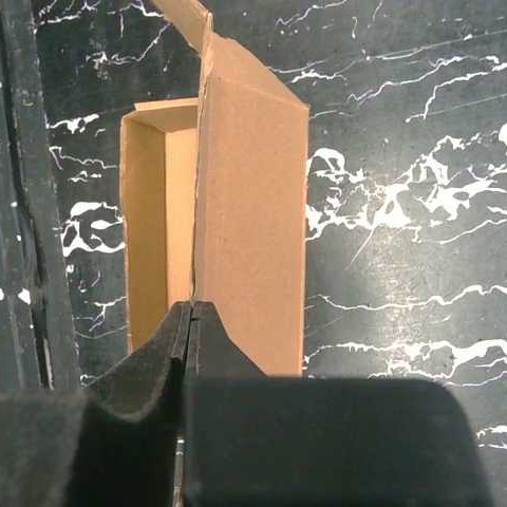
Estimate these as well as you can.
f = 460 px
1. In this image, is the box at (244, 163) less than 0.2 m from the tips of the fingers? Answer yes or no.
Yes.
